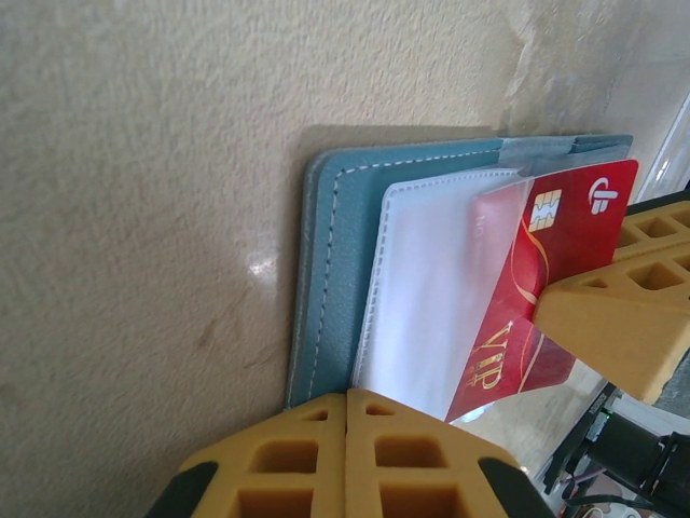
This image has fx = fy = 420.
Give an estimate of the distance between the teal card holder at pixel (323, 270) and the surface at (417, 71). Answer in a sentence.
Answer:
The Euclidean distance from the teal card holder at pixel (323, 270) to the surface at (417, 71) measures 0.040m.
What's the depth of the teal card holder at pixel (323, 270) in this frame? Answer in a sentence.
Answer:
The z-distance from the camera to the teal card holder at pixel (323, 270) is 0.074m.
Which one is more distant from the lens: the surface at (417, 71) or the surface at (606, 288)? Answer in a sentence.
Answer:
In this photo, of the surface at (417, 71) and the surface at (606, 288), the more distant one is the surface at (606, 288).
The surface at (364, 412) closer than 0.047m to the lens?
Answer:
No.
Camera-to-surface at (504, 471) range? Answer in a sentence.
Answer:
Looking through the camera, the surface at (504, 471) is about 0.060m away.
The surface at (663, 135) vs the surface at (530, 112): is the first one nearer the camera?
Answer:
No.
Report the depth value at the surface at (508, 234). Answer in a sentence.
Answer:
Seen from the camera, the surface at (508, 234) lies at a depth of 0.106m.
If you measured straight from the surface at (606, 288) to the surface at (508, 234) with a ruler, what would you get? Answer in a sentence.
Answer:
In the real scene, the surface at (606, 288) and the surface at (508, 234) are separated by 0.037m, point to point.
